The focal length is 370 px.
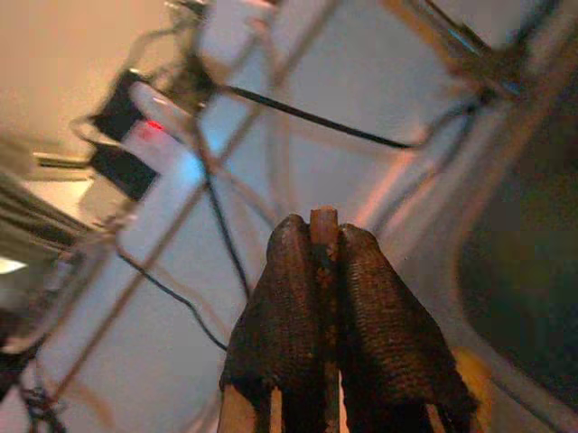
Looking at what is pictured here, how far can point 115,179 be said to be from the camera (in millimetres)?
401

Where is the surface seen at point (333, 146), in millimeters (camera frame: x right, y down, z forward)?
(44, -77, 392)

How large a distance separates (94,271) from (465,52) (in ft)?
1.33

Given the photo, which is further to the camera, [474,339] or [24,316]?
[24,316]

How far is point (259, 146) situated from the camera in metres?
0.38

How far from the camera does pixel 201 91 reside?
0.36 metres

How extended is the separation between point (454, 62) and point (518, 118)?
78 millimetres

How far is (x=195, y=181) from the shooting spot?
0.35 metres

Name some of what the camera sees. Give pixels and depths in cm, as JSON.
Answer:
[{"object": "thin stick", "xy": [324, 221], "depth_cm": 9.2}]

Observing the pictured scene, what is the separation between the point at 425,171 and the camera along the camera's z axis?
390mm

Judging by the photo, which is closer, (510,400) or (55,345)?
(510,400)

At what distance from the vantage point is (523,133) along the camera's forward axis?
0.31 meters

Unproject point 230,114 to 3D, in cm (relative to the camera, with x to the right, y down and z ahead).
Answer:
(-5.9, -9.9, 34.7)

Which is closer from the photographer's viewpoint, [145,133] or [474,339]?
[474,339]

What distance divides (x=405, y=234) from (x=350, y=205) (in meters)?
0.07

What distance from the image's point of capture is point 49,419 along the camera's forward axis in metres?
0.34

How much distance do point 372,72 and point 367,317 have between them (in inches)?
14.47

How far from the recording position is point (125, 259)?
1.163 feet
